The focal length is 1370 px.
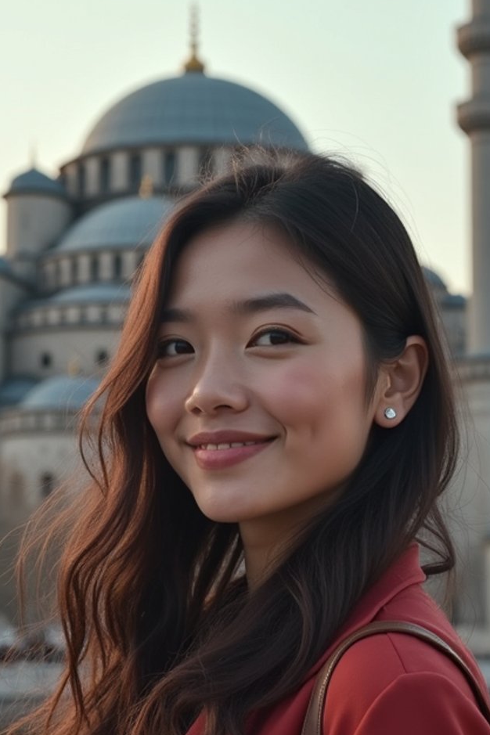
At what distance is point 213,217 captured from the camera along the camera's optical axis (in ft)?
5.91

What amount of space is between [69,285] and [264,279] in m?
43.5

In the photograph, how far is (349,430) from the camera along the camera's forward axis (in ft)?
5.54

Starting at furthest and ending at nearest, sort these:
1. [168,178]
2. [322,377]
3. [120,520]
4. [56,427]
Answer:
1. [168,178]
2. [56,427]
3. [120,520]
4. [322,377]

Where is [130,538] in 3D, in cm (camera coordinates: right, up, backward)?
(-17, -25, -203)

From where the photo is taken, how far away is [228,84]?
171ft

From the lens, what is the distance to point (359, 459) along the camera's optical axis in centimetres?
175

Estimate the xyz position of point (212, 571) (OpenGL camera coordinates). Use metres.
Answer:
(-0.05, -0.31, -2.07)

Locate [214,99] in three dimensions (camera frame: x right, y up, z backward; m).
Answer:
(-1.13, 9.82, -50.85)

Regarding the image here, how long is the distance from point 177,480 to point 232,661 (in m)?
0.48

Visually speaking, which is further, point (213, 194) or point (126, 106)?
point (126, 106)

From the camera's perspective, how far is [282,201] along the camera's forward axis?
174cm

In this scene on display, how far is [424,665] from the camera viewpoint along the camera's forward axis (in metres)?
1.32

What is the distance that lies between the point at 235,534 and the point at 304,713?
67 centimetres

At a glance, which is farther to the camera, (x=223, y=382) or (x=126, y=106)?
(x=126, y=106)

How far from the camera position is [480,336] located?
31383mm

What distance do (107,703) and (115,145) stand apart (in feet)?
160

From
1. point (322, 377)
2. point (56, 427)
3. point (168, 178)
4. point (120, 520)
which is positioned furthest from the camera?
point (168, 178)

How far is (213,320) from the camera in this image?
171 centimetres

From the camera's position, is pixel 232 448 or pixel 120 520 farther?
pixel 120 520

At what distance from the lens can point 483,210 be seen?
99.5 feet

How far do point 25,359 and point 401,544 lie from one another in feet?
135

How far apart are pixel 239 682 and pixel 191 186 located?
0.89 meters
